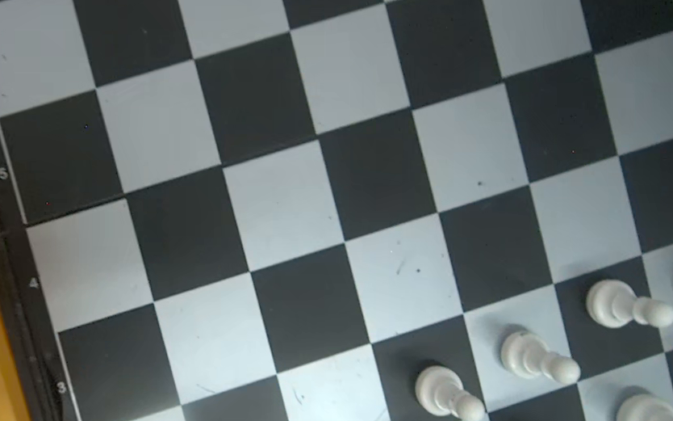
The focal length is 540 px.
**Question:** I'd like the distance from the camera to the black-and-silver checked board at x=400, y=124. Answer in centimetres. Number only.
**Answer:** 21.4

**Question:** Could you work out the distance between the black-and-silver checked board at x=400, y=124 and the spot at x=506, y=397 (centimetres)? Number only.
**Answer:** 10.2

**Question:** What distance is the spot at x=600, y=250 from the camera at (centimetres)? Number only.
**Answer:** 24.2

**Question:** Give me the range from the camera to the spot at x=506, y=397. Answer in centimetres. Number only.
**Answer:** 22.9

